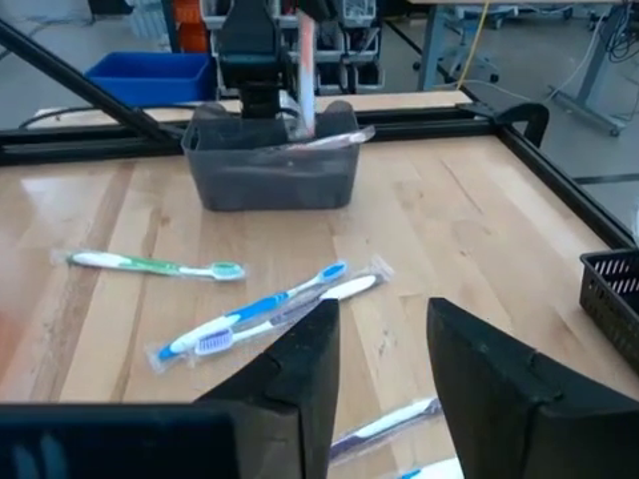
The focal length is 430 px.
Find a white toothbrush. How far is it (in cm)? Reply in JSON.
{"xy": [218, 341], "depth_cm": 35.7}
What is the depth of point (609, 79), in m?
3.268
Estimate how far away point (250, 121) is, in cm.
56.1
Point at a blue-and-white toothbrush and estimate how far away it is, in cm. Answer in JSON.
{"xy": [333, 272], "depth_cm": 42.3}
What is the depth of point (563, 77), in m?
3.398
